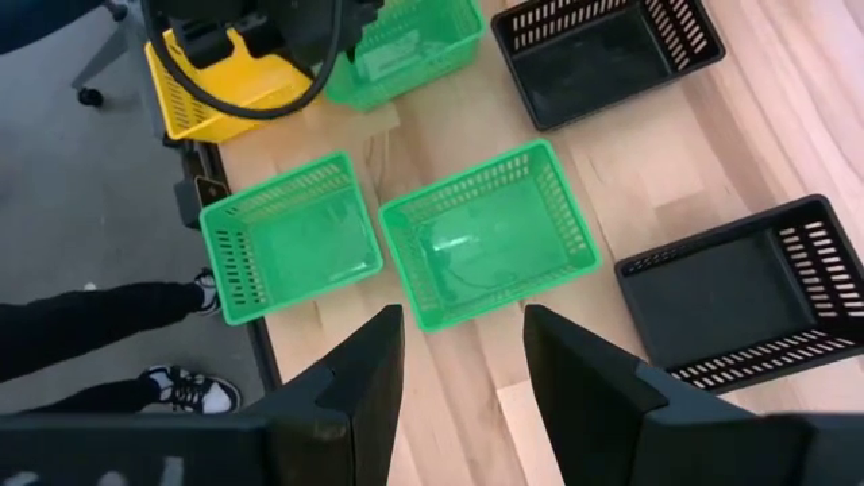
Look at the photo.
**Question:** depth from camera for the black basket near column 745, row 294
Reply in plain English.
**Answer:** Roughly 357mm from the viewpoint.

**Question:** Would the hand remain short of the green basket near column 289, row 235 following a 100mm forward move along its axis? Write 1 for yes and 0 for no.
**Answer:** 1

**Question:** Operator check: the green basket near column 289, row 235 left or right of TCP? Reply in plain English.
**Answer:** My answer: left.

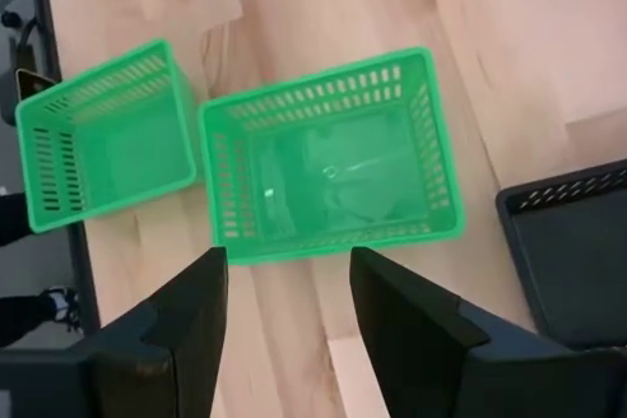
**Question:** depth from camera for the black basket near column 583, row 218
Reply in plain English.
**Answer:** Roughly 250mm from the viewpoint.

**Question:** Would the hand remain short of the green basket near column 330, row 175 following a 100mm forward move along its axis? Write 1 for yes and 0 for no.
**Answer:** 1

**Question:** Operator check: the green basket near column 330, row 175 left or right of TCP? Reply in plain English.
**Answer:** My answer: right.

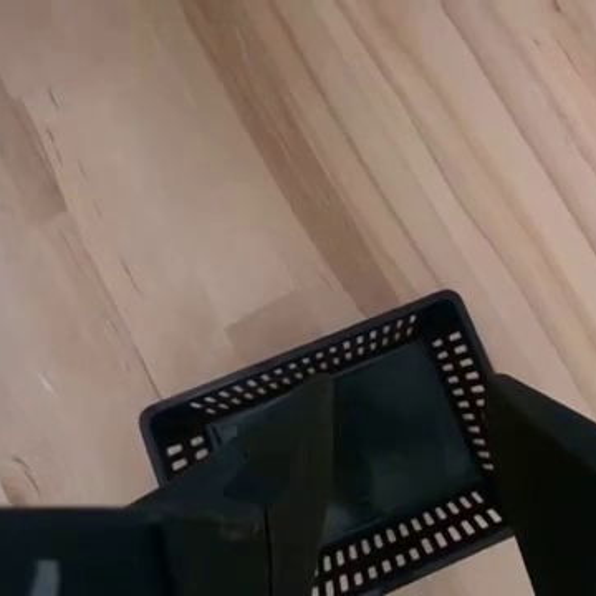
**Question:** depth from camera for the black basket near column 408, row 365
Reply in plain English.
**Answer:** Roughly 296mm from the viewpoint.

